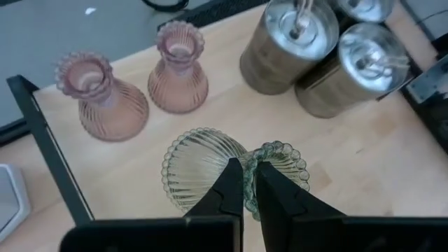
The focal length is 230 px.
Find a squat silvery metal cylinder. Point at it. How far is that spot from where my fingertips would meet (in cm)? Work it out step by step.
Where the fingertips would meet: pixel (246, 168), depth ≈ 11.0 cm
Squat silvery metal cylinder: pixel (281, 55), depth ≈ 21.1 cm
Ahead = object depth - fingertip depth = 21.1 - 11.0 = 10.1 cm
Right of the fingertips ≈ 4.1 cm
Down from the fingertips ≈ -8.7 cm
Total distance = √(ahead² + right² + down²) = √(10.1² + 4.1² + (-8.7)²) = 13.9 cm
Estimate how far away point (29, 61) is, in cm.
118.0
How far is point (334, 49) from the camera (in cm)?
21.9
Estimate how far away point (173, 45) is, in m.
0.191
